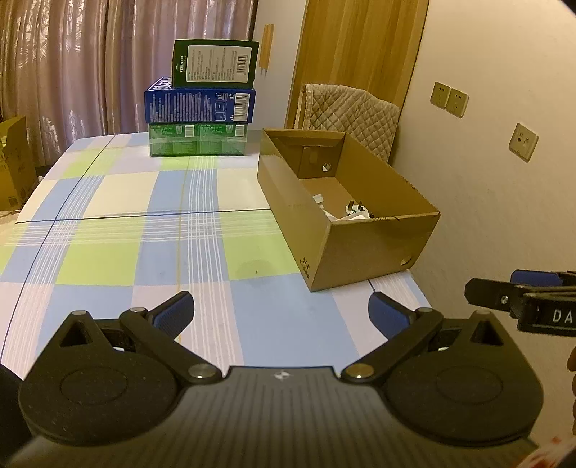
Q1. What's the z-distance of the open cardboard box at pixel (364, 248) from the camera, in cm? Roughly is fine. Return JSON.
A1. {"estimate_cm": 36}

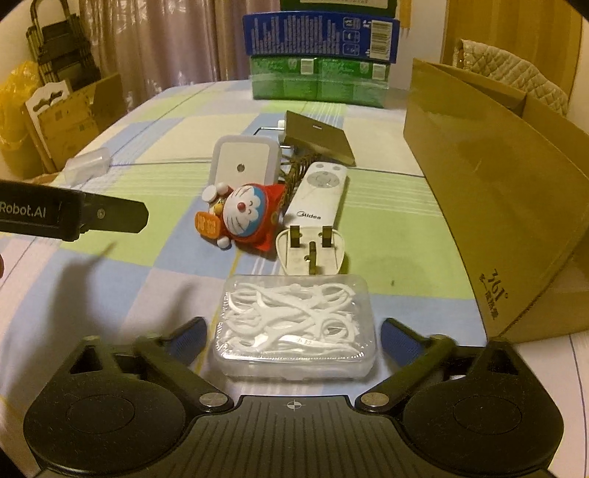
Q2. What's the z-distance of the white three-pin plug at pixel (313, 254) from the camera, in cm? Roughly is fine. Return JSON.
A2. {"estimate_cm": 17}

